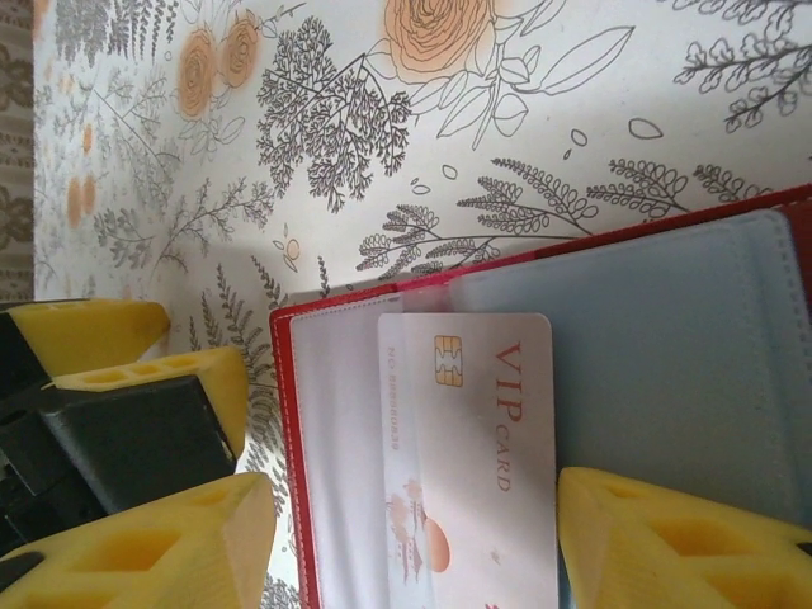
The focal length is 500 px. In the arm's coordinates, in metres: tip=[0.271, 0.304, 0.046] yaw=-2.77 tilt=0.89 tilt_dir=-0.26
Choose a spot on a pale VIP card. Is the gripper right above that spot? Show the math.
Pale VIP card: pixel (466, 377)
Spot straight below the gripper: (488, 466)
Error right in the picture ~ -0.005 m
Error up in the picture ~ 0.019 m
Picture right, in the arm's axes = (cos(yaw), sin(yaw)) = (cos(-2.77), sin(-2.77)) = (-0.932, -0.363)
Picture up, in the arm's axes = (-sin(yaw), cos(yaw)) = (0.363, -0.932)
Move = error right * picture right + error up * picture up = -0.005 * (-0.932, -0.363) + 0.019 * (0.363, -0.932) = (0.012, -0.016) m
Target = tip + move = (0.271, 0.304) + (0.012, -0.016) = (0.283, 0.288) m
Distance to move = sqrt(0.012**2 + (-0.016)**2) = 0.02000 m
Lined up (within 0.02 m)? 0.02000 >= 0.02, so no
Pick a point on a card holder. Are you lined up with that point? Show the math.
Card holder: pixel (680, 326)
Spot straight below the gripper: (488, 466)
Error right in the picture ~ 0.039 m
Error up in the picture ~ 0.031 m
Picture right, in the arm's axes = (cos(yaw), sin(yaw)) = (cos(-2.77), sin(-2.77)) = (-0.932, -0.363)
Picture up, in the arm's axes = (-sin(yaw), cos(yaw)) = (0.363, -0.932)
Move = error right * picture right + error up * picture up = 0.039 * (-0.932, -0.363) + 0.031 * (0.363, -0.932) = (-0.025, -0.043) m
Target = tip + move = (0.271, 0.304) + (-0.025, -0.043) = (0.246, 0.261) m
Distance to move = sqrt((-0.025)**2 + (-0.043)**2) = 0.050 m
Lined up (within 0.02 m)? 0.050 >= 0.02, so no
